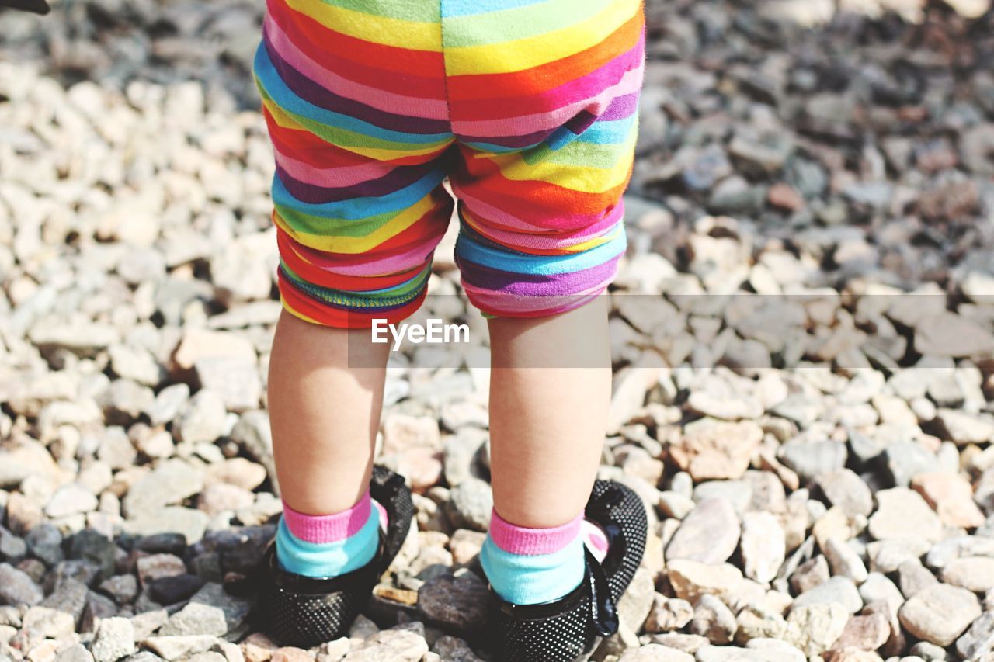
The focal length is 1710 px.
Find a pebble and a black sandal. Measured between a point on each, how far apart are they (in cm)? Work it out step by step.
Pebble: at (717, 448), depth ≈ 116.0 cm
Black sandal: at (329, 595), depth ≈ 97.7 cm
Difference in the image plane ≈ 25.5 cm
Depth difference = 116.0 − 97.7 = 18.3 cm
Distance = √(difference in the image plane² + depth difference²) = √(25.5² + 18.3²) = 31.4 cm
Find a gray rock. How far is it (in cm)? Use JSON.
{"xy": [391, 645], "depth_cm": 96.8}
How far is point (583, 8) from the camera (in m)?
0.81
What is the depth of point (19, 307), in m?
1.29
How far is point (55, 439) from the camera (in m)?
1.16
